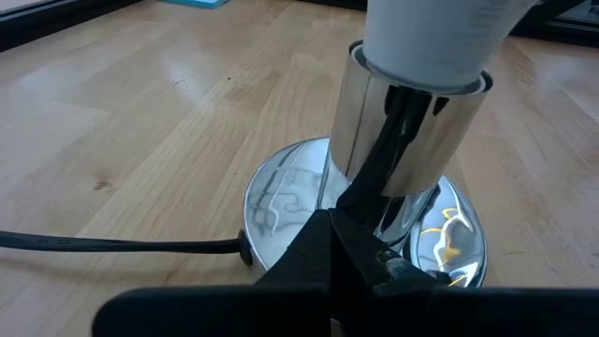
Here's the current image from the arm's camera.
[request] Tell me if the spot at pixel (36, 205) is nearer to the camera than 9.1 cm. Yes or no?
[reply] no
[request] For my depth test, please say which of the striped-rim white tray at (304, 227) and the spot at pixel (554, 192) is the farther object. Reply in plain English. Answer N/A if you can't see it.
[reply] N/A
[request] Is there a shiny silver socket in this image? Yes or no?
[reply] yes
